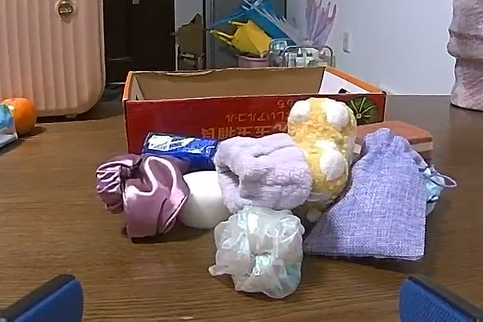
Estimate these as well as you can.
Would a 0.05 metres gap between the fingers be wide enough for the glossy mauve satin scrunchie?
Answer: nope
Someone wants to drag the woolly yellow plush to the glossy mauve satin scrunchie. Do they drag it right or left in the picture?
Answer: left
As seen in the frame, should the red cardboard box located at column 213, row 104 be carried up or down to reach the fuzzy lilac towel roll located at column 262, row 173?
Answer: down
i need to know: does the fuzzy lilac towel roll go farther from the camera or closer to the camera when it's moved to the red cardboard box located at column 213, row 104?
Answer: farther
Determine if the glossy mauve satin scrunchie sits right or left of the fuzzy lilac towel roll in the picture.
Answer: left
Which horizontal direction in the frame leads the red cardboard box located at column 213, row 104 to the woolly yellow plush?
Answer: right
